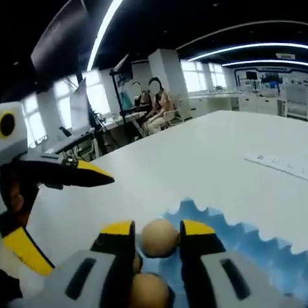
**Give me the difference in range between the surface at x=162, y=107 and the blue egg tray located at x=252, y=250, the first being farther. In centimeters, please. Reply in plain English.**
About 205.2 cm.

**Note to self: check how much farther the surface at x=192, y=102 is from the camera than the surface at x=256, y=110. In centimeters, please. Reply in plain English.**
130.8 cm, approximately.

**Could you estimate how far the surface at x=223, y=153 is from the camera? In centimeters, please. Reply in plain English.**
Roughly 32.0 cm.

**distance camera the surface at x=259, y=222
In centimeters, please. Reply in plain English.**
12.3 cm or so.

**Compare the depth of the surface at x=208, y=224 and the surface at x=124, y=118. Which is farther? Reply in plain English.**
The farther one is the surface at x=124, y=118.

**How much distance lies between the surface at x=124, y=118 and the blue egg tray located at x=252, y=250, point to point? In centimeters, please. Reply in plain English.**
Straight line: 181.0 cm.

